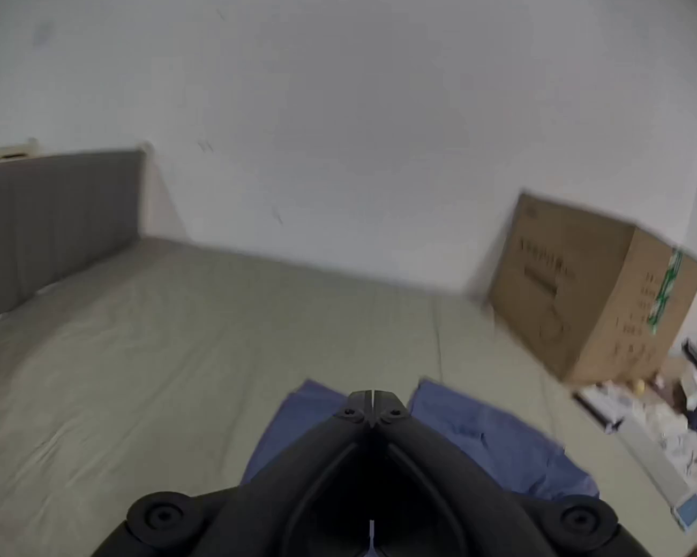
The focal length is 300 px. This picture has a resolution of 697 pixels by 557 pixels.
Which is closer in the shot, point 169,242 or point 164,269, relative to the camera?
point 164,269

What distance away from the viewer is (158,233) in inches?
44.46

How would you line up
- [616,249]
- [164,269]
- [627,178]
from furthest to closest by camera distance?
1. [627,178]
2. [164,269]
3. [616,249]

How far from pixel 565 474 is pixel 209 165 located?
1.383 m

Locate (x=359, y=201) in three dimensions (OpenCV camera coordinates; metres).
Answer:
(0.039, -0.280, 1.088)

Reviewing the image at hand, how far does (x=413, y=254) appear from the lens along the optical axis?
1.161 meters

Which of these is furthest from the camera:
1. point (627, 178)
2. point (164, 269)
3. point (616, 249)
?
point (627, 178)

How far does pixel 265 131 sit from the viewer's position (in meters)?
0.995

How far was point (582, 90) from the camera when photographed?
87.1 centimetres

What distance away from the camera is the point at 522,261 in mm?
1008

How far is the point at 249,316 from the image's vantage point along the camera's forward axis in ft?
2.420

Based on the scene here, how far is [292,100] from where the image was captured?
37.58 inches

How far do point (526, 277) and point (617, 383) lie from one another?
0.504 m

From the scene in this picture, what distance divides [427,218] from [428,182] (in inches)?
5.38

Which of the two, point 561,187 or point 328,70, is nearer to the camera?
point 328,70

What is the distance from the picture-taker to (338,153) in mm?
1025

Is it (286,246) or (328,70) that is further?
(286,246)

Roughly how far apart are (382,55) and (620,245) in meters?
0.978

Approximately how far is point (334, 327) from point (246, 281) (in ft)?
1.100

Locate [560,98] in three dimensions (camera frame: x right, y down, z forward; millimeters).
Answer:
(865, -742, 898)

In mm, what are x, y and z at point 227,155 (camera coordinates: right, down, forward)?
(-460, -450, 1025)

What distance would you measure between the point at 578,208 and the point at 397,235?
650 millimetres

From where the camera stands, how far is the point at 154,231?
3.697ft
